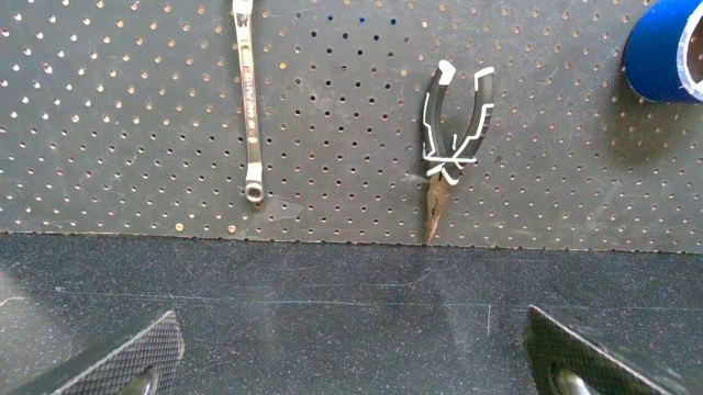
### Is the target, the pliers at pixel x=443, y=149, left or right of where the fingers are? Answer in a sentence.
From the hand's current position, the pliers at pixel x=443, y=149 is to the right.

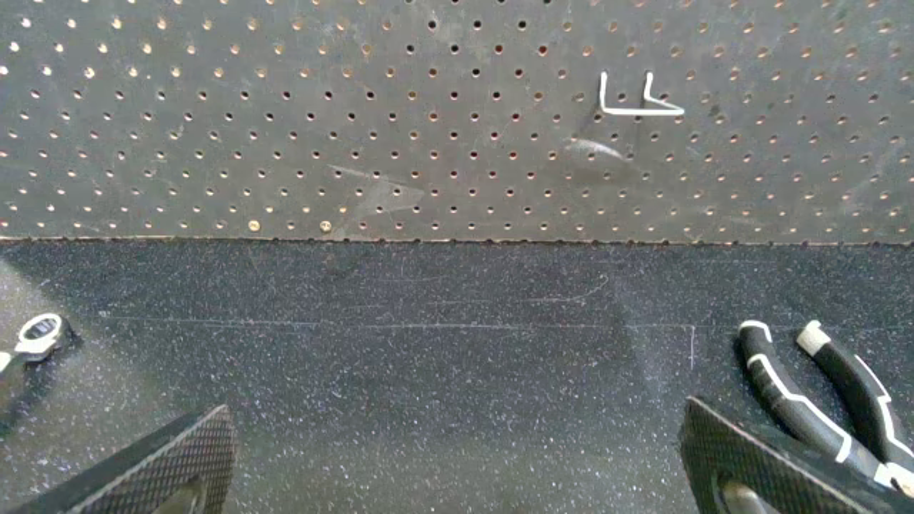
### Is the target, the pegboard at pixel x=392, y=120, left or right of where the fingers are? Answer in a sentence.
From the hand's current position, the pegboard at pixel x=392, y=120 is to the left.

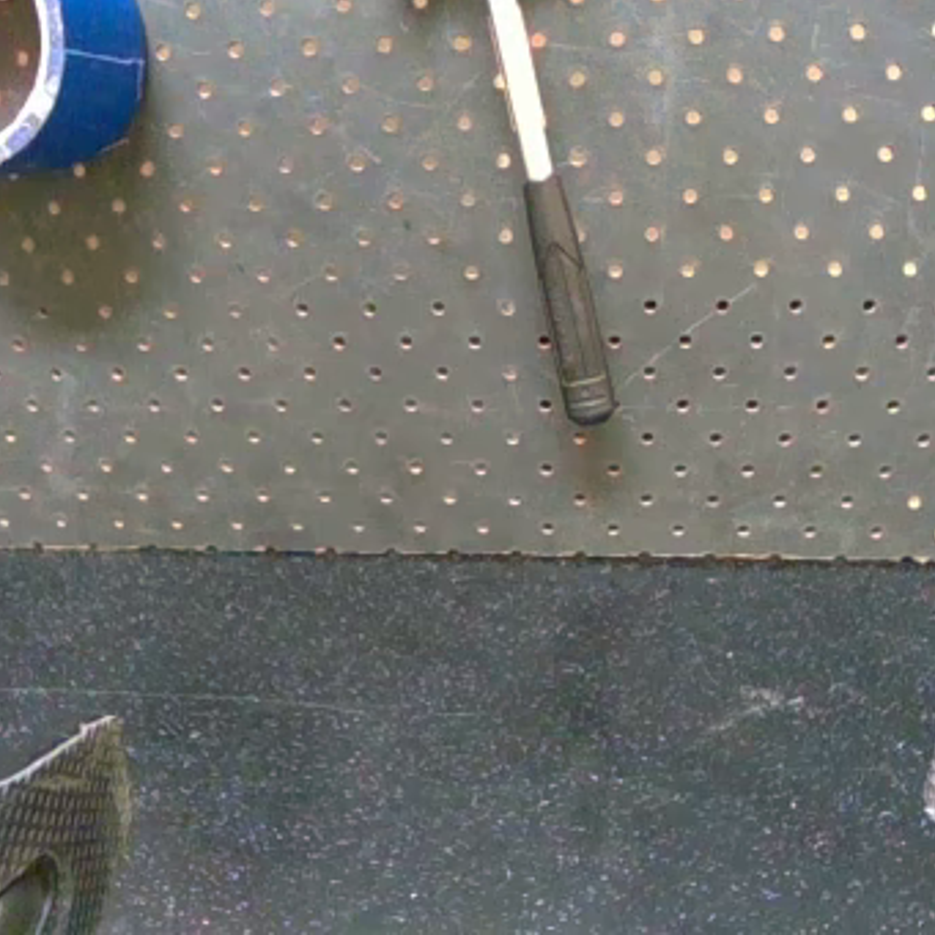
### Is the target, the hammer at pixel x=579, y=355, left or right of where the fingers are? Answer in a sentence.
From the hand's current position, the hammer at pixel x=579, y=355 is to the right.

